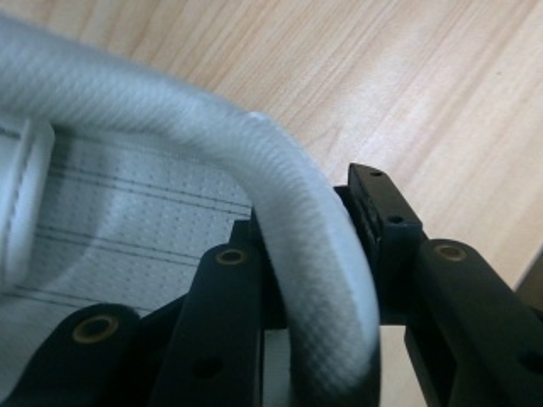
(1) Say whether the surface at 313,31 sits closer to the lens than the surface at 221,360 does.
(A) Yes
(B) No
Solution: (B)
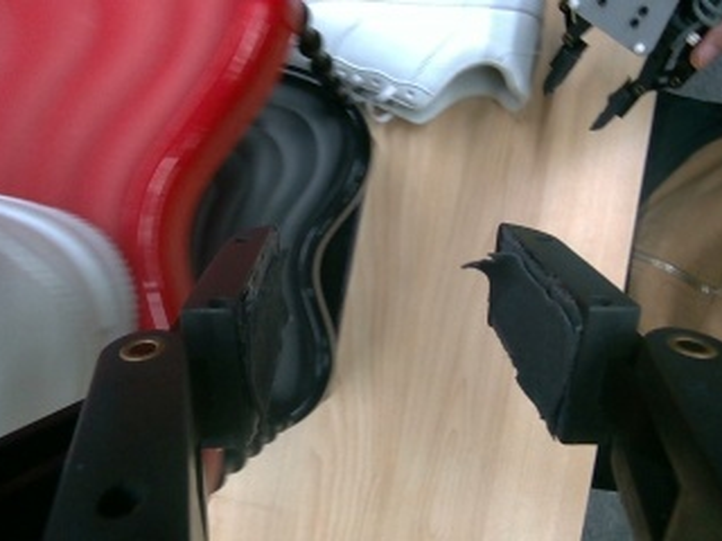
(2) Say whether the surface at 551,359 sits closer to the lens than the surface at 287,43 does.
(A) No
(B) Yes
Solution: (B)
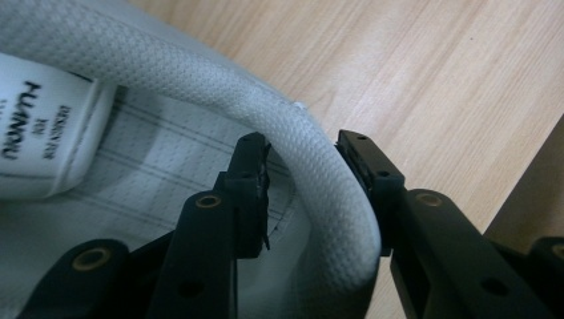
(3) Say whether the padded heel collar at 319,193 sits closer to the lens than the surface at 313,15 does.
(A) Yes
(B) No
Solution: (A)
